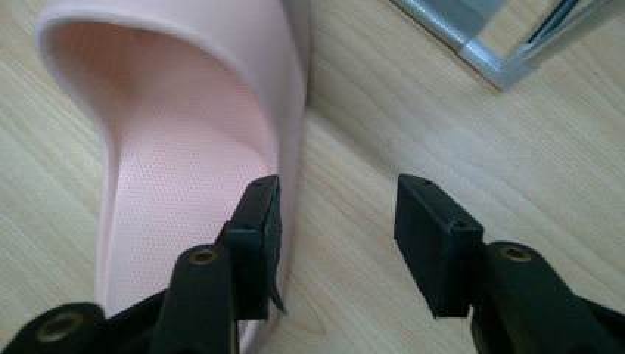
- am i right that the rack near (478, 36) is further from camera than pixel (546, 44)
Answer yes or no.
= Yes
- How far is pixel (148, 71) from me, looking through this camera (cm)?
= 16.4
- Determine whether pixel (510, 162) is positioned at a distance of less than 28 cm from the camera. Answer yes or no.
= Yes
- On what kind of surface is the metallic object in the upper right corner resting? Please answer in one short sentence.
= It is resting on a light surface with a wood-grain pattern.
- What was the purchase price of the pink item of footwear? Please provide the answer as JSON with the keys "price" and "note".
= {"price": null, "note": "The price cannot be determined from the photo."}
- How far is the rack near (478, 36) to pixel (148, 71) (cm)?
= 18.8
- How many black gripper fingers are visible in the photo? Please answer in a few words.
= Two gripper fingers.
